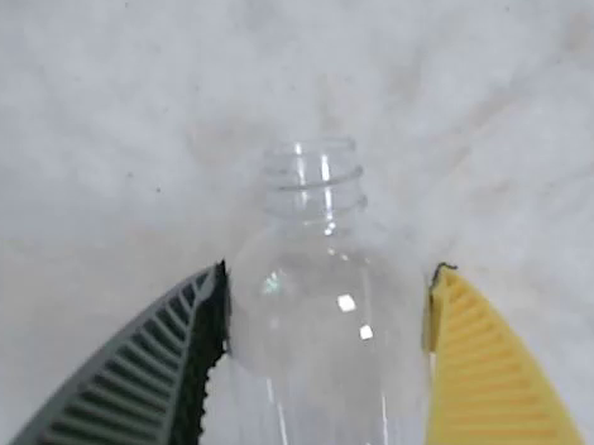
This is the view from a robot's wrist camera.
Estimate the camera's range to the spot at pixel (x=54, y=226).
14.0 cm, roughly.
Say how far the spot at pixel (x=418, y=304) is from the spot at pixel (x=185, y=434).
Just about 6.5 cm.
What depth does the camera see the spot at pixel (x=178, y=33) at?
Roughly 12.7 cm.
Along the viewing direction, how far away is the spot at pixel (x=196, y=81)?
I'd estimate 12.9 cm.
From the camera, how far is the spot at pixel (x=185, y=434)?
9.0 cm from the camera.
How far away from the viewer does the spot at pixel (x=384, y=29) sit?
It's 12.4 cm away.
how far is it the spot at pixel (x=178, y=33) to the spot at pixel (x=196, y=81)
Around 1.1 cm, point to point.
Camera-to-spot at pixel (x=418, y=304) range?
It's roughly 13.4 cm from the lens.
